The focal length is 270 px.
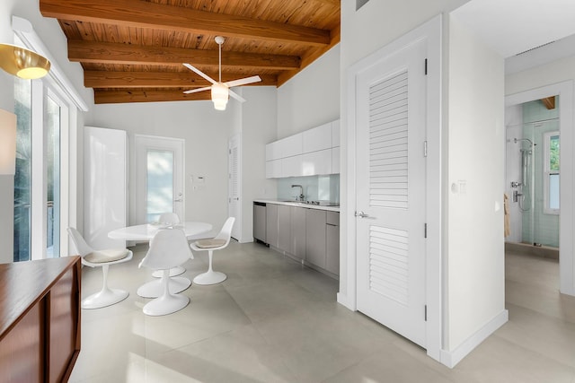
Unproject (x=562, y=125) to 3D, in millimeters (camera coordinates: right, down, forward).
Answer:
(3019, -729, 3014)

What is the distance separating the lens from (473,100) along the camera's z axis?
2006mm

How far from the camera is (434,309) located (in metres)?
1.86

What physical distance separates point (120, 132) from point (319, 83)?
3361 millimetres

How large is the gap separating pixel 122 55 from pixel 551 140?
22.6 feet

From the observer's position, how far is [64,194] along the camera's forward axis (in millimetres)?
3730

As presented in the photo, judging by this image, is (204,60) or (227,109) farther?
(227,109)

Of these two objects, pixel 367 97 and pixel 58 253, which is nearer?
pixel 367 97

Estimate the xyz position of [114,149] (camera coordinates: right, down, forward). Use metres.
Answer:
(-2.79, -0.68, 4.43)

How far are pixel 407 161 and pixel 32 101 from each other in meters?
3.55

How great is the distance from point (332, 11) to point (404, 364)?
3.76 m

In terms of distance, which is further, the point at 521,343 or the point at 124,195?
the point at 124,195

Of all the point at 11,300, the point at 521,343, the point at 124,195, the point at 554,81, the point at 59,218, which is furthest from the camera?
the point at 124,195

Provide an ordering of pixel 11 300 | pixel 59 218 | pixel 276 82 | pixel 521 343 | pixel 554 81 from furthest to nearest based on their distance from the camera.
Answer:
pixel 276 82 → pixel 59 218 → pixel 554 81 → pixel 521 343 → pixel 11 300

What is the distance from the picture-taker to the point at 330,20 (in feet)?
11.9

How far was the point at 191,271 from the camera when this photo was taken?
12.4 feet

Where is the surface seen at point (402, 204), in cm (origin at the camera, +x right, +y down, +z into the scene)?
(87, 10, 210)

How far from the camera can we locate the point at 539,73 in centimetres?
323

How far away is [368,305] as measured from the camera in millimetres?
2414

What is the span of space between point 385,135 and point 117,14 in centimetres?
286

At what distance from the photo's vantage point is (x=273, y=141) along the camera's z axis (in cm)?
589

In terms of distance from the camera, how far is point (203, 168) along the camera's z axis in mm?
5883

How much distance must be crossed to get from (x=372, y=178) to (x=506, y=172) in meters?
4.54
